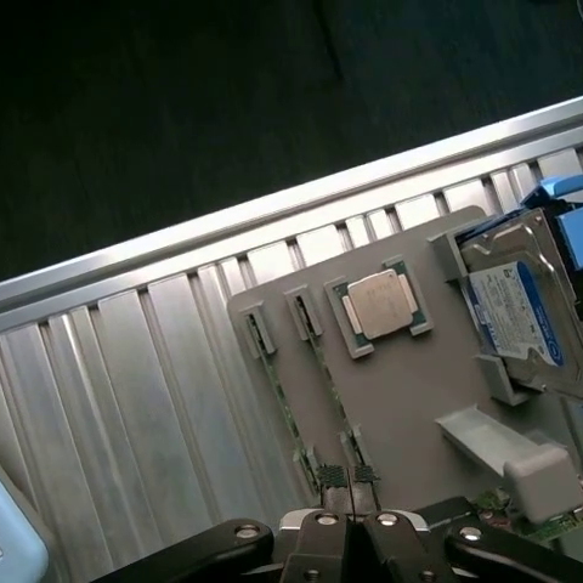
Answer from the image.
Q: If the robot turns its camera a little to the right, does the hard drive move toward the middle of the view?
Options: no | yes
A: yes
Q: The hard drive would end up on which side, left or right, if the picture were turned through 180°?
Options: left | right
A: left
